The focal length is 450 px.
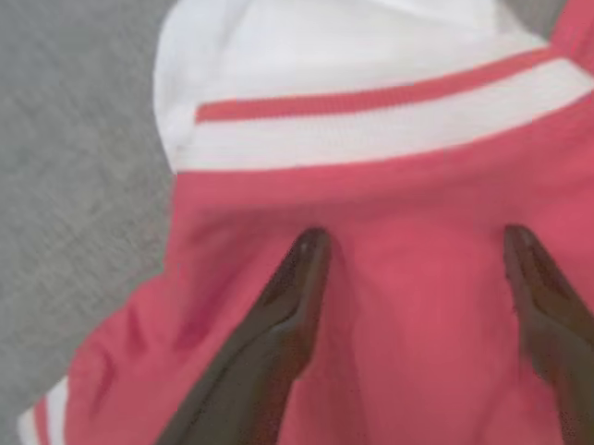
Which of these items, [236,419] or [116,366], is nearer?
[236,419]

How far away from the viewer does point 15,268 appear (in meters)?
0.13

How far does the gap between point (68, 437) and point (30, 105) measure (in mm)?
79

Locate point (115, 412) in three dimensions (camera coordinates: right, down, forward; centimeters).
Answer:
(-4.0, 4.3, 11.5)

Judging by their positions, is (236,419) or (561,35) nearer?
(236,419)

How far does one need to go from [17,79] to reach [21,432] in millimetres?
85

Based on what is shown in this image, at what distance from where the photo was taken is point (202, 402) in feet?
0.23

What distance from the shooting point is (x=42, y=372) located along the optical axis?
127 mm

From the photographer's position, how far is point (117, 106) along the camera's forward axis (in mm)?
126

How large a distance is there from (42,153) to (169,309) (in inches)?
2.01

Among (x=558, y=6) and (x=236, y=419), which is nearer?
(x=236, y=419)

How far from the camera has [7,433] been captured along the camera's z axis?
12.8 centimetres

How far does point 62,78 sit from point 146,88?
0.066 feet

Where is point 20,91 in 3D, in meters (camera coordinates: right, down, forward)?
(-0.067, -0.032, 0.127)

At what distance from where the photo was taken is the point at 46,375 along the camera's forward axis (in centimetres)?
12.7

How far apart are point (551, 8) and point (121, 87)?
124 mm

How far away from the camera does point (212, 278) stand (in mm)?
112

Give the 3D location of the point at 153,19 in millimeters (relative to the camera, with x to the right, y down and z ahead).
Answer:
(-36, -52, 125)

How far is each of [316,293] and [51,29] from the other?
9.7cm

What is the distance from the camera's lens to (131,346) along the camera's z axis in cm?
11.9

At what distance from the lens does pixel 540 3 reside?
0.12 m
